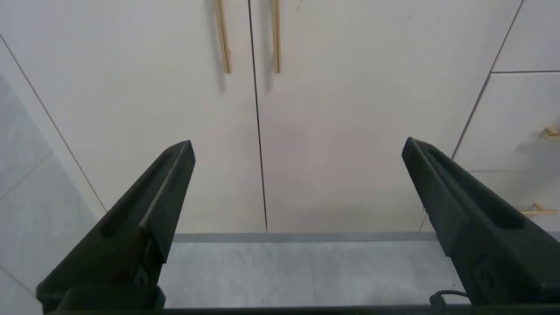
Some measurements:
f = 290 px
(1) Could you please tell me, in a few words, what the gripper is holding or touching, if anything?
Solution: Nothing, it's empty
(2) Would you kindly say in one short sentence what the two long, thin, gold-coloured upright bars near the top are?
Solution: They are handles.
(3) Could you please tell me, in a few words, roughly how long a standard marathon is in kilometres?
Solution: About 42 kilometres
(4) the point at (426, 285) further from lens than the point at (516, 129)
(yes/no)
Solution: Yes.
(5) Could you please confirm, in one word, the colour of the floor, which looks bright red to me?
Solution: Grey
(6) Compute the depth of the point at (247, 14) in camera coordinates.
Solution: Roughly 0.437 meters.
